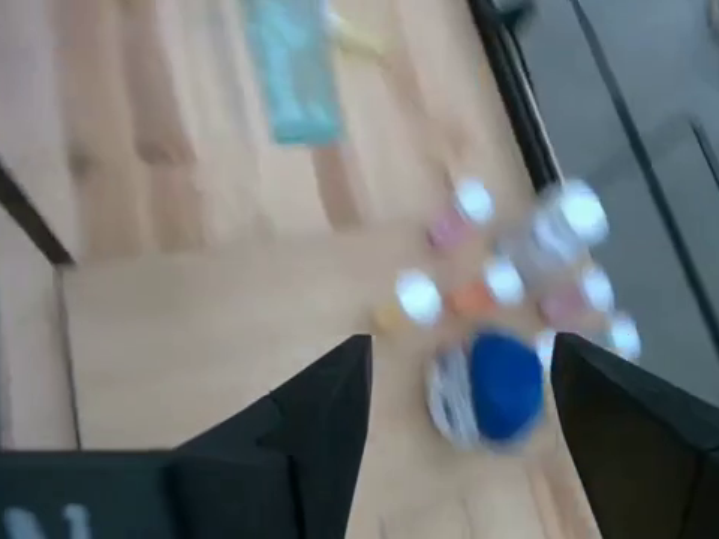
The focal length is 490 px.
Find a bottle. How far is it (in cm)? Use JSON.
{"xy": [469, 211], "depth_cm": 33.3}
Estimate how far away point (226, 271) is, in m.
0.318
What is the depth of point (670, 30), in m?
2.369
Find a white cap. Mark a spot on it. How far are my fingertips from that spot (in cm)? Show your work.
Where the fingertips would meet: at (466, 354), depth: about 10.9 cm
White cap: at (417, 291), depth: about 29.9 cm
Forward = object depth - fingertip depth = 29.9 - 10.9 = 19.0 cm
Right of the fingertips: about -1.2 cm
Down from the fingertips: about -0.6 cm
Total distance = sqrt(forward^2 + right^2 + down^2) = sqrt(19.0^2 + (-1.2)^2 + (-0.6)^2) = 19.0 cm
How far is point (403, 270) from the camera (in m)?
0.370
